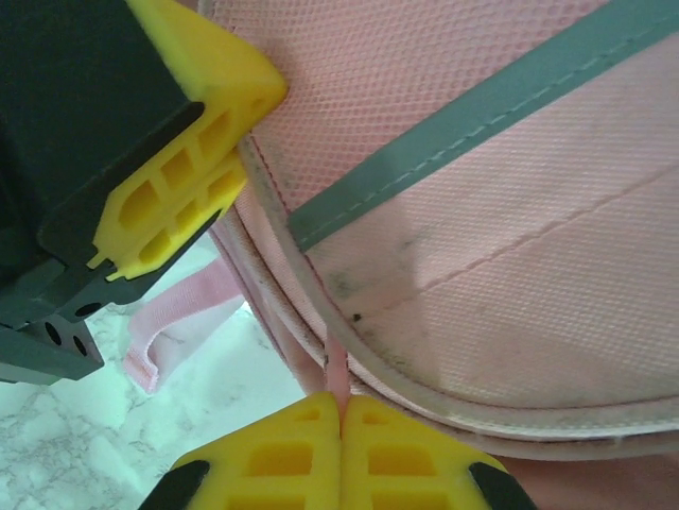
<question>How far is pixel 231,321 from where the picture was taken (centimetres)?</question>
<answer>Relative to the camera, pixel 231,321 sits at a depth of 21.7 centimetres.</answer>
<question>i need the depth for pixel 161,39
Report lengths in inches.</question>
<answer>From where the picture was taken, pixel 161,39 is about 3.1 inches away.</answer>
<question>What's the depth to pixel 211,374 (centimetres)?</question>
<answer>Pixel 211,374 has a depth from the camera of 21.9 centimetres.</answer>
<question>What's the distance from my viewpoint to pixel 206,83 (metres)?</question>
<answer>The estimated depth of pixel 206,83 from the camera is 0.077 metres.</answer>
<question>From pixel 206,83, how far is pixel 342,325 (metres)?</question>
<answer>A straight line from pixel 206,83 to pixel 342,325 would be 0.062 metres long.</answer>
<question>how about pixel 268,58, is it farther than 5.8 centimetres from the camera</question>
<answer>yes</answer>
